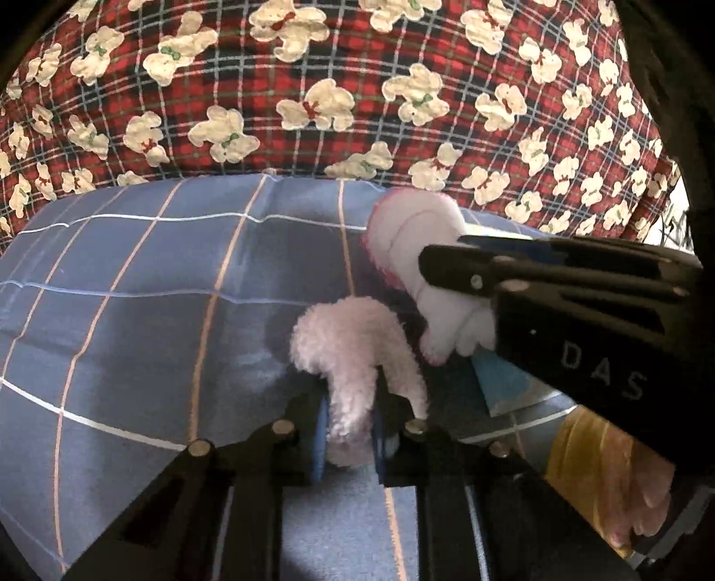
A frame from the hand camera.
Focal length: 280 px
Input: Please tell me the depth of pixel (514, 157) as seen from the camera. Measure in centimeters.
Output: around 28.1 centimeters
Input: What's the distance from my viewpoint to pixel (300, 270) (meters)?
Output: around 0.185 meters
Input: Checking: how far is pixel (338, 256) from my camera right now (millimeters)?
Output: around 204 millimeters
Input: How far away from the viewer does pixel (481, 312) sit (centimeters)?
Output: around 10.4 centimeters
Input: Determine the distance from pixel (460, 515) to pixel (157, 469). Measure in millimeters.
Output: around 121 millimeters
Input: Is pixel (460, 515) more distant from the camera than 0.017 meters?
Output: yes
